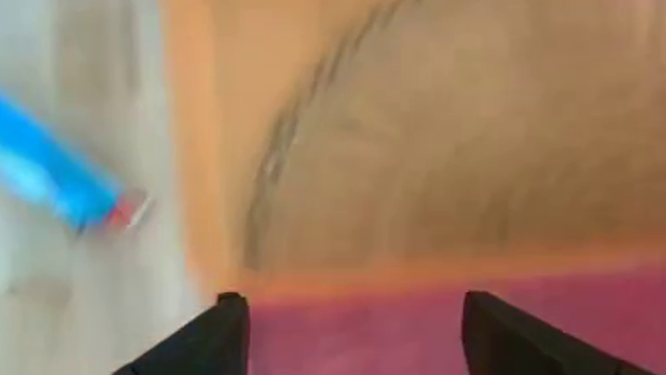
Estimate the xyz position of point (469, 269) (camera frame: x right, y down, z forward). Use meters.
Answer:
(0.068, 0.041, 0.277)

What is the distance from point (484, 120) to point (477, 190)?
0.116ft

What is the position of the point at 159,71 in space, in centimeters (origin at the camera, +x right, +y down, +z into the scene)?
(-8.8, -5.8, 28.1)

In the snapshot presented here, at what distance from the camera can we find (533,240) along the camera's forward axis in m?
0.281

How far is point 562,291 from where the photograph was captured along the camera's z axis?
0.277 meters

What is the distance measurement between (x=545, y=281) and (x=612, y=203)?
5.4cm

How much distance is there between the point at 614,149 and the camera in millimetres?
288

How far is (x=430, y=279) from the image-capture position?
274 mm

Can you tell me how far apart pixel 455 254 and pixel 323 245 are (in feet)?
0.218

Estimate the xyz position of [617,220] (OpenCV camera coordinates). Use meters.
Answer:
(0.145, 0.017, 0.284)

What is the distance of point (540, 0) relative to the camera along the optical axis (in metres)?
0.293

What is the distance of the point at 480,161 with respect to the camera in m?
0.284

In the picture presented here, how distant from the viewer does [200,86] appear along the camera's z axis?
0.281 metres

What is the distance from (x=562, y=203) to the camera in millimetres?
284

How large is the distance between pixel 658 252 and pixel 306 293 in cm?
18.0

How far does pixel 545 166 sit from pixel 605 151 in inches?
1.29

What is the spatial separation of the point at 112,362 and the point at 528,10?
27.6 centimetres

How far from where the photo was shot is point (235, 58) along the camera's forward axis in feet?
0.928
